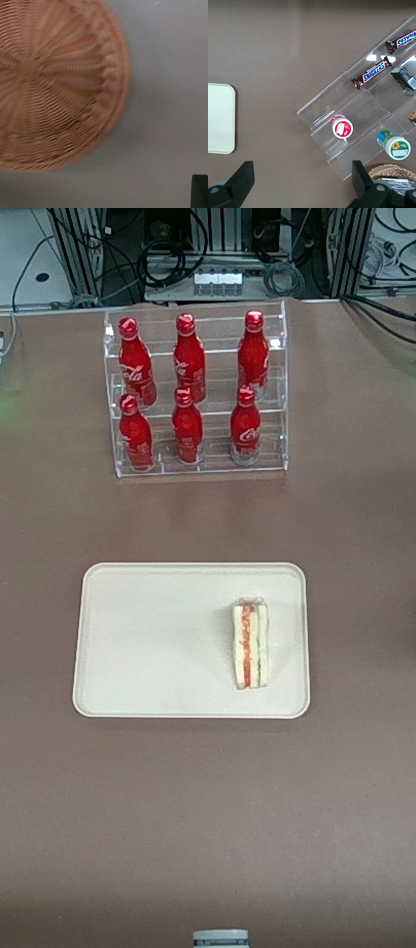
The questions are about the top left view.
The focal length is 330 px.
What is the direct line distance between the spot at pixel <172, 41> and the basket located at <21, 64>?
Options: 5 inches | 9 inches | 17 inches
9 inches

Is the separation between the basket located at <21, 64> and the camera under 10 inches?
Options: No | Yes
No

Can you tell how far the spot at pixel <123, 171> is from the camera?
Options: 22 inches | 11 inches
22 inches

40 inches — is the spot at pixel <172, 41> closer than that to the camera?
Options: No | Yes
Yes

